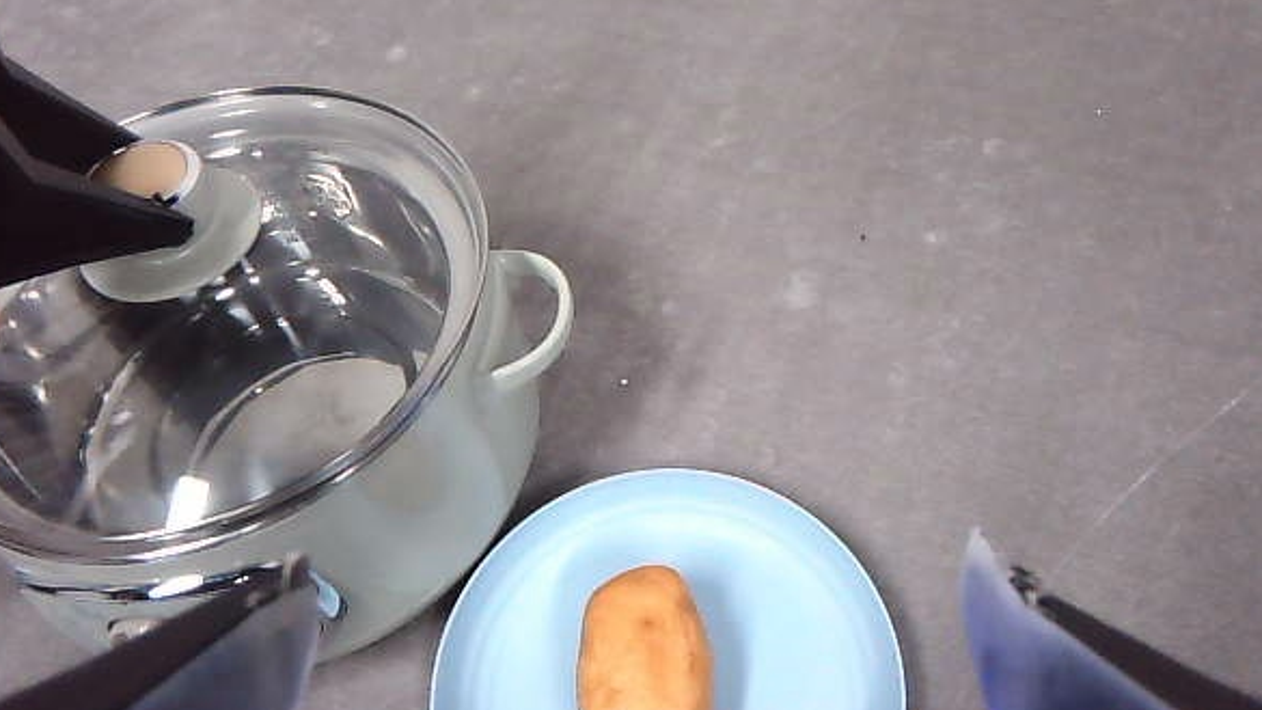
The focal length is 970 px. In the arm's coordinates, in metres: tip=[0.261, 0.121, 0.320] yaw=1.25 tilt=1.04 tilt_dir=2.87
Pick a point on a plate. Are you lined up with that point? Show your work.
Plate: pixel (801, 678)
Spot straight below the gripper: below the picture
Gap right in the picture ≈ 0.050 m
Gap up in the picture ≈ 0.103 m
Picture right, in the arm's axes = (cos(yaw), sin(yaw)) = (cos(1.25), sin(1.25)) = (0.315, 0.949)
Picture up, in the arm's axes = (-sin(yaw), cos(yaw)) = (-0.949, 0.315)
Move = gap right · picture right + gap up · picture up = 0.050 · (0.315, 0.949) + 0.103 · (-0.949, 0.315) = (-0.082, 0.080) m
New position = tip + move = (0.261, 0.121) + (-0.082, 0.080) = (0.179, 0.201) m
Length of the move = √((-0.082)² + 0.080²) = 0.115 m
Lined up (within 0.02 m)? 0.115 ≥ 0.02, so no
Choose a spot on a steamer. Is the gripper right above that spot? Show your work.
Steamer: pixel (454, 462)
Spot straight below the gripper: below the picture
Gap right in the picture ≈ -0.093 m
Gap up in the picture ≈ 0.163 m
Picture right, in the arm's axes = (cos(yaw), sin(yaw)) = (cos(1.25), sin(1.25)) = (0.315, 0.949)
Picture up, in the arm's axes = (-sin(yaw), cos(yaw)) = (-0.949, 0.315)
Move = gap right · picture right + gap up · picture up = -0.093 · (0.315, 0.949) + 0.163 · (-0.949, 0.315) = (-0.184, -0.037) m
New position = tip + move = (0.261, 0.121) + (-0.184, -0.037) = (0.077, 0.084) m
Length of the move = √((-0.184)² + (-0.037)²) = 0.188 m
Lined up (within 0.02 m)? 0.188 ≥ 0.02, so no
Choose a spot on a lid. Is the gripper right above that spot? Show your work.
Lid: pixel (303, 309)
Spot straight below the gripper: below the picture
Gap right in the picture ≈ -0.198 m
Gap up in the picture ≈ 0.290 m
Picture right, in the arm's axes = (cos(yaw), sin(yaw)) = (cos(1.25), sin(1.25)) = (0.315, 0.949)
Picture up, in the arm's axes = (-sin(yaw), cos(yaw)) = (-0.949, 0.315)
Move = gap right · picture right + gap up · picture up = -0.198 · (0.315, 0.949) + 0.290 · (-0.949, 0.315) = (-0.338, -0.097) m
New position = tip + move = (0.261, 0.121) + (-0.338, -0.097) = (-0.077, 0.024) m
Length of the move = √((-0.338)² + (-0.097)²) = 0.352 m
Lined up (within 0.02 m)? 0.352 ≥ 0.02, so no
